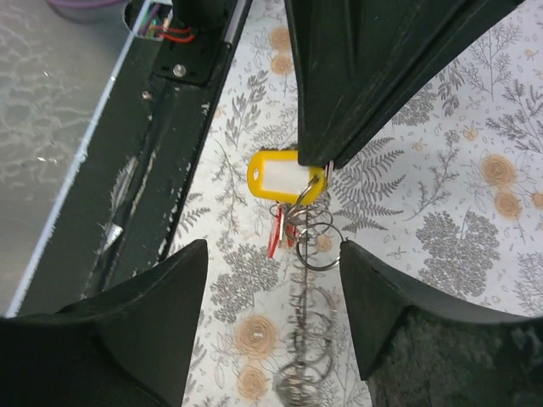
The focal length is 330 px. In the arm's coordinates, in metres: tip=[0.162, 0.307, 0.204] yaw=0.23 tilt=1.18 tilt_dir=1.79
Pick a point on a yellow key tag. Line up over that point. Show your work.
Yellow key tag: at (276, 177)
Going straight down, the gripper lands at: (271, 283)
Gap right in the picture ≈ 0.002 m
Gap up in the picture ≈ 0.028 m
Picture right, in the arm's axes = (cos(yaw), sin(yaw)) = (cos(0.23), sin(0.23)) = (0.974, 0.228)
Picture up, in the arm's axes = (-sin(yaw), cos(yaw)) = (-0.228, 0.974)
Move = gap right × picture right + gap up × picture up = 0.002 × (0.974, 0.228) + 0.028 × (-0.228, 0.974) = (-0.004, 0.028) m
Goal = tip + move = (0.162, 0.307) + (-0.004, 0.028) = (0.158, 0.335) m
Length of the move = √((-0.004)² + 0.028²) = 0.028 m
Lined up to begin with (within 0.02 m)? 0.028 ≥ 0.02, so no
